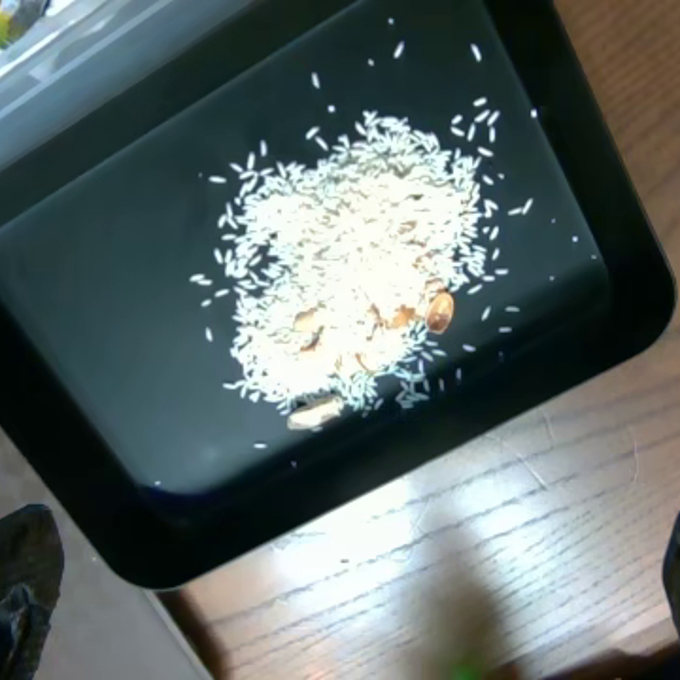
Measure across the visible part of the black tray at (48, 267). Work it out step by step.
Physical size ~ 19.9 cm
Edge pixels: (179, 56), (394, 475)
Size in pixels = sqrt((394 - 179)**2 + (475 - 56)**2) = 471 px
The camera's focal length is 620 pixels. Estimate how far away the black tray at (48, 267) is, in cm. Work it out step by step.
Distance from the camera = focal length * physical size / size in pixels = 620 * 19.9 / 471 = 26.2 cm
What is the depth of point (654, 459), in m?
0.304
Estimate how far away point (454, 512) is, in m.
0.312
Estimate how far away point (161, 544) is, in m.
0.298
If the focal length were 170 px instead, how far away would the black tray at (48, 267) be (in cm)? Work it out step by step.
Distance from the camera = focal length * physical size / size in pixels = 170 * 19.9 / 471 = 7.2 cm
